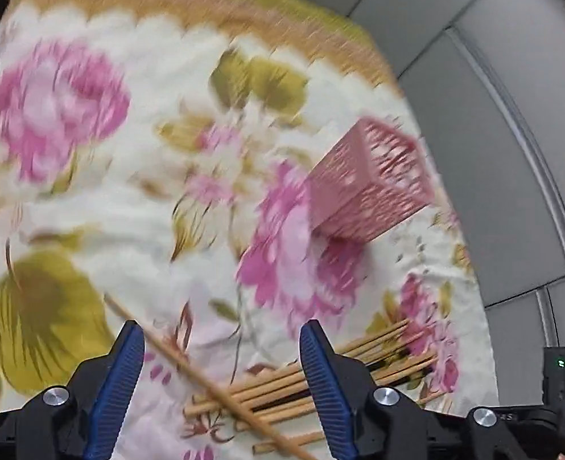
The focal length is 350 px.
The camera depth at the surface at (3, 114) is 0.22m.
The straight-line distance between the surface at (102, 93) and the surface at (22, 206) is 0.13m.
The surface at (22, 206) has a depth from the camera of 0.21m.
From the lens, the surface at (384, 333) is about 0.33m away.
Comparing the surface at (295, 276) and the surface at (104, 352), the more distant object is the surface at (295, 276).
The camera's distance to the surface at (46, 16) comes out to 0.27m.
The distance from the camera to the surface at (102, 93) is 0.28m.
